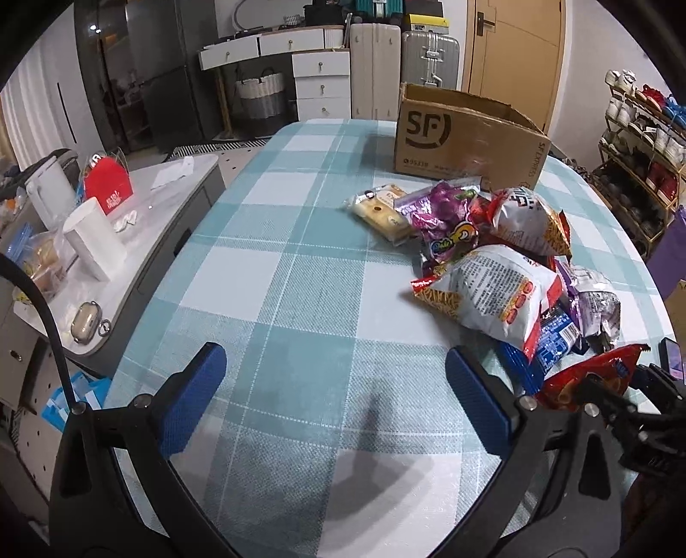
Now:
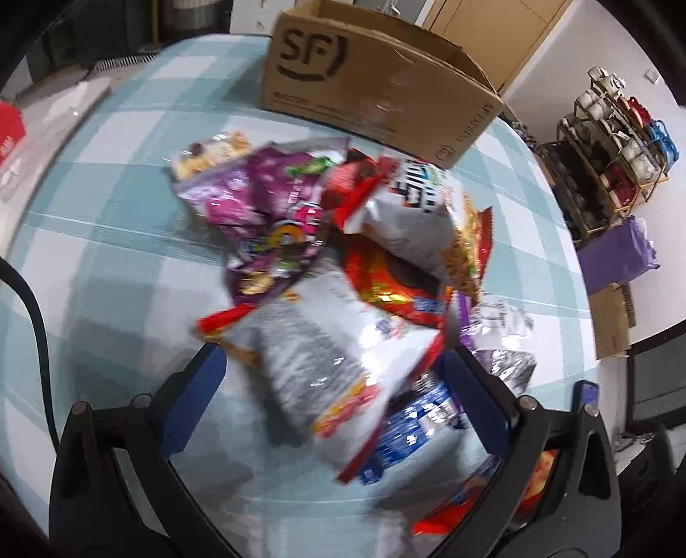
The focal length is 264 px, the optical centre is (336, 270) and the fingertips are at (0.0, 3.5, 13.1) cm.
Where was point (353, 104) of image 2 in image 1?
[457, 162]
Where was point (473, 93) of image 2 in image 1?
[530, 138]
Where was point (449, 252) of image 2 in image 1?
[548, 231]
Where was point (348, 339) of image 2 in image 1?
[512, 262]
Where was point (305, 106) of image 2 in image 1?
[426, 167]
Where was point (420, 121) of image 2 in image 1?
[503, 167]
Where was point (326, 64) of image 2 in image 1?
[438, 135]
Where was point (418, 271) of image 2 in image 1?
[532, 254]
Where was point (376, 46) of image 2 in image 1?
[467, 118]
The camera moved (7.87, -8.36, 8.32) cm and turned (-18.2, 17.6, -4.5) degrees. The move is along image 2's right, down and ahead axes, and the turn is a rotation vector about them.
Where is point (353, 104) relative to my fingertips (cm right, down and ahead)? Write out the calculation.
Match in image 1: (457, 162)
Lens distortion: too large to triangulate
Depth by eye ≈ 23.2 cm
Right of the camera ≈ 1.7 cm
Down from the camera ≈ -17.0 cm
From the fingertips = (right, down, depth) - fingertips = (1.7, -17.0, 23.2) - (0.0, 3.5, 13.1) = (1.7, -20.5, 10.1) cm
Would the fingertips close on that exact spot? no
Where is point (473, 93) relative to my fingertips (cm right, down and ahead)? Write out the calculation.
Match in image 1: (530, 138)
Lens distortion: too large to triangulate
Depth by eye ≈ 18.7 cm
Right of the camera ≈ 13.3 cm
Down from the camera ≈ -17.1 cm
From the fingertips = (right, down, depth) - fingertips = (13.3, -17.1, 18.7) - (0.0, 3.5, 13.1) = (13.3, -20.6, 5.6) cm
Would the fingertips close on that exact spot? no
